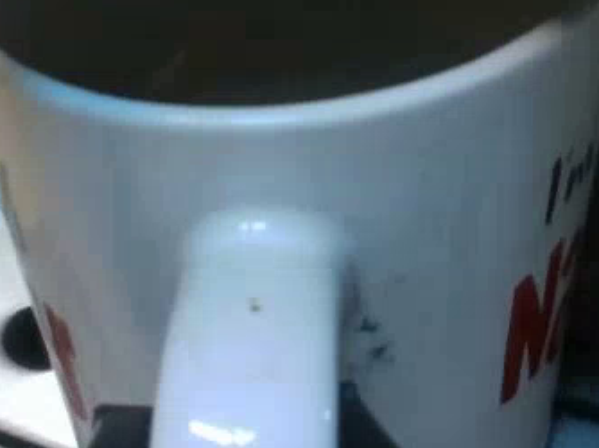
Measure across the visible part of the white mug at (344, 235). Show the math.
Real span ≈ 7.4 cm
Endpoints: (5, 209), (575, 253)
Span in the image = √((575 − 5)² + (253 − 209)²) = 572 px
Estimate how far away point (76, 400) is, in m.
0.157
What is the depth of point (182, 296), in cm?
10.6
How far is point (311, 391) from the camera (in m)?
0.094
